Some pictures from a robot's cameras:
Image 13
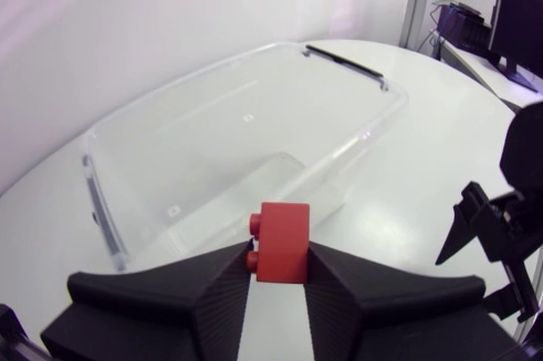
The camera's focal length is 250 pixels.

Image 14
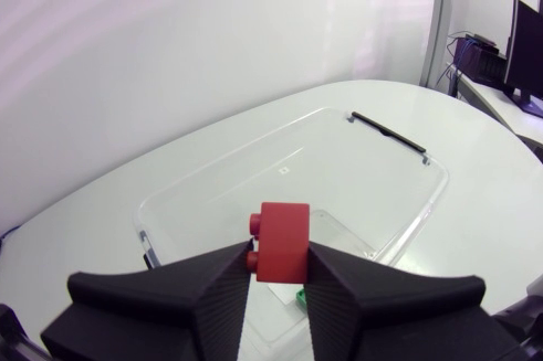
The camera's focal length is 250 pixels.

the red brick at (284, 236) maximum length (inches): 1.3
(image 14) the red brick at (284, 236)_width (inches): 0.9
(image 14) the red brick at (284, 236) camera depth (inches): 4.0
